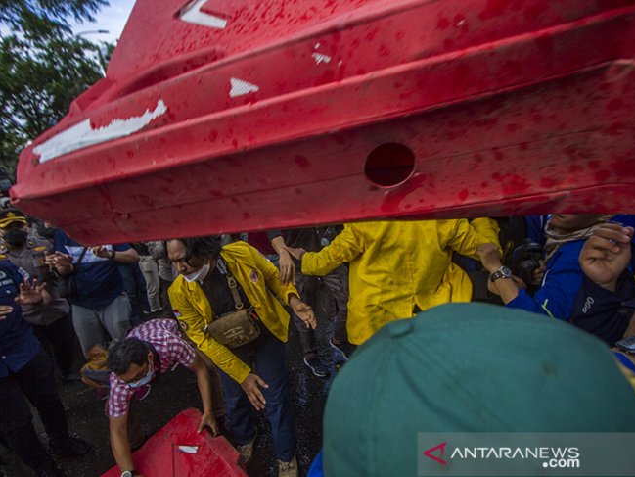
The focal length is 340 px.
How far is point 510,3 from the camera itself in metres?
0.60

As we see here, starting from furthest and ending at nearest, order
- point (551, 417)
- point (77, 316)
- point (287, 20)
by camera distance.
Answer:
point (77, 316) → point (287, 20) → point (551, 417)

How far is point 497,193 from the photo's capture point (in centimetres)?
74

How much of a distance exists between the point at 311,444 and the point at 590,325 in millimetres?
2019

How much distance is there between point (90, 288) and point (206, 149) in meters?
2.96

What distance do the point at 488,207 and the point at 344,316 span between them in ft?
8.05

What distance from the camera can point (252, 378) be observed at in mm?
2146

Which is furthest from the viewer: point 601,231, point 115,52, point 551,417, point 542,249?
point 542,249

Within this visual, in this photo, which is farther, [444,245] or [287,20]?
[444,245]

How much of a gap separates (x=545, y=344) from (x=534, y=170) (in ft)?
1.15

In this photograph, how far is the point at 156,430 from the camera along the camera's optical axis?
9.25ft

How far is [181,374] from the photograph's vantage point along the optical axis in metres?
3.40

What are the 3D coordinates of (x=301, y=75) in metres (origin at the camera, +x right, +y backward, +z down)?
(-0.04, -0.73, -0.35)

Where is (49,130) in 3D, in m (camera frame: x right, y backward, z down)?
(-0.95, -1.16, -0.38)

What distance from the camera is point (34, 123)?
4.97m

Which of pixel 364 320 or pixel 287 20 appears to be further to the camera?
pixel 364 320

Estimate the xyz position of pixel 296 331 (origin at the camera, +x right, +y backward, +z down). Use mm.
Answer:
(-241, -3868, 1073)

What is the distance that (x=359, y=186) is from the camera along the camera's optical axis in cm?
80

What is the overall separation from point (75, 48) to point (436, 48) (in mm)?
6720

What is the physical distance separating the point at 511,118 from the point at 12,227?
3852 millimetres

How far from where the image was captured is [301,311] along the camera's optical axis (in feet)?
7.14

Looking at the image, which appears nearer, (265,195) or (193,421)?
(265,195)

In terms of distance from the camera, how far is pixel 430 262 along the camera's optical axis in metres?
1.86
